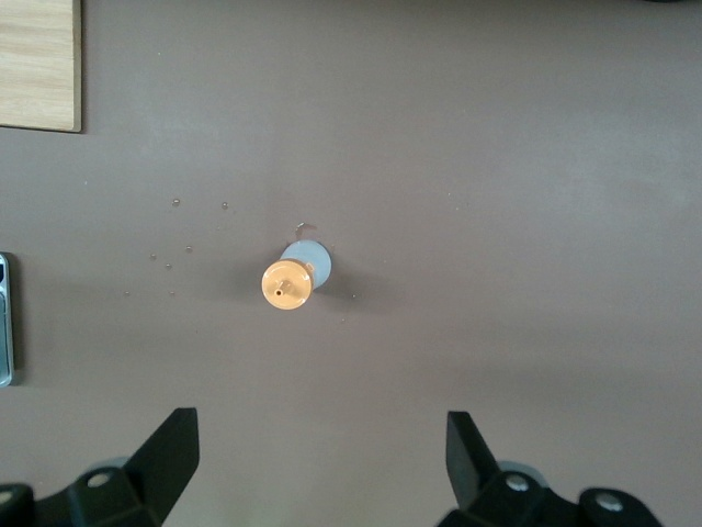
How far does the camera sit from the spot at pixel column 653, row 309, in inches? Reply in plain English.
The spot at pixel column 653, row 309 sits 23.8 inches from the camera.
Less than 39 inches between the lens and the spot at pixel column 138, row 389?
yes
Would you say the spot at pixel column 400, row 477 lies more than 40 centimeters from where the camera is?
yes
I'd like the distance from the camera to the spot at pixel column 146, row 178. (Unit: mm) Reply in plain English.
Relative to the camera, the spot at pixel column 146, row 178 sits at a depth of 594 millimeters.
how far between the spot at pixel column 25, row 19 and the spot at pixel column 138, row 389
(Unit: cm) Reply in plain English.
Going straight from the spot at pixel column 25, row 19 to the spot at pixel column 138, row 389 covers 52.7 centimeters.
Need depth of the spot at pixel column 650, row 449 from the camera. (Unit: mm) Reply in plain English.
Relative to the camera, the spot at pixel column 650, row 449 sits at a depth of 635 millimeters.
